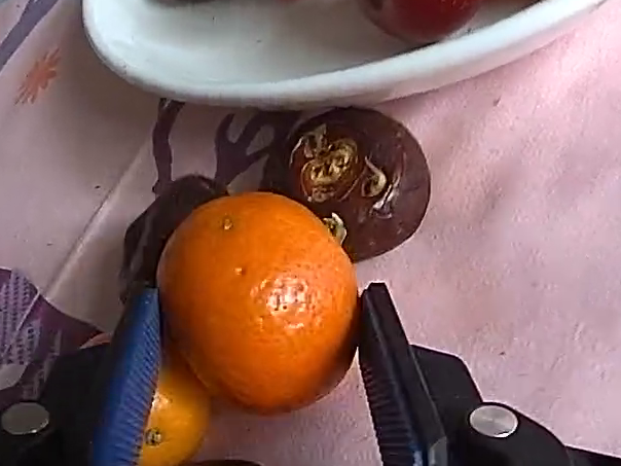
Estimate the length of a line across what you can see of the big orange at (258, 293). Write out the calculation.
Physical span ≈ 4.4 cm
Edges: (239, 194), (281, 411)
Span in pixels = √((281 − 239)² + (411 − 194)²) = 221 px
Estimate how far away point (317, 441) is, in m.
0.13
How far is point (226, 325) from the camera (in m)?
0.11
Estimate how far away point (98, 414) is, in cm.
8.2
